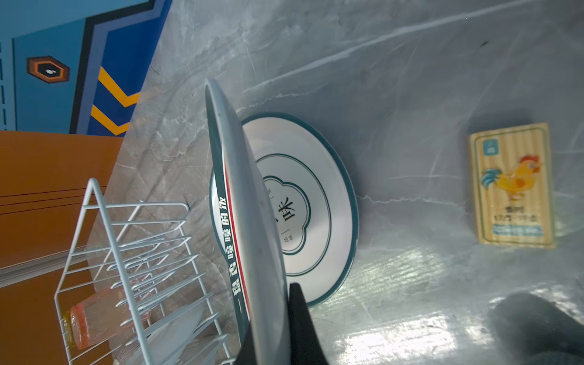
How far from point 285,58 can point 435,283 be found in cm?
21.4

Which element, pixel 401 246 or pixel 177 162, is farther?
pixel 177 162

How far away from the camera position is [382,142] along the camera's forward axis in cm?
15.5

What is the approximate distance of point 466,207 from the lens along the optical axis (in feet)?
0.429

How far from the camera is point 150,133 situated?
0.373 meters

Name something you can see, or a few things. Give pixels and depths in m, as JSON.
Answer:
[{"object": "little wooden card", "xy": [512, 185], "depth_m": 0.109}]

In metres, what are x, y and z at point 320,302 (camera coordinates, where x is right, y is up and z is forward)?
(0.031, -0.102, 0.178)

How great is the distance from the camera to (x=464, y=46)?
0.125m

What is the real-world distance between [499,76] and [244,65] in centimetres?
21.1

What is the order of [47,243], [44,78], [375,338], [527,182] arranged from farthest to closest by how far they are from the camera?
[47,243], [44,78], [375,338], [527,182]

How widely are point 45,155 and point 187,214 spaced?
0.368 meters

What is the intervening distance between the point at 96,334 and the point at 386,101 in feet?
1.603

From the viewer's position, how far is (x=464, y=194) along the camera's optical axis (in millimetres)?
131

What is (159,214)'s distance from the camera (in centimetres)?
38.0

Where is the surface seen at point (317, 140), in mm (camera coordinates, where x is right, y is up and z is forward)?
(26, 27, 165)

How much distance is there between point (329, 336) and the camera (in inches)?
7.71

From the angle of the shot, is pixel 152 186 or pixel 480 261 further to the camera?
pixel 152 186

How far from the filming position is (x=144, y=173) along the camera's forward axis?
15.76 inches
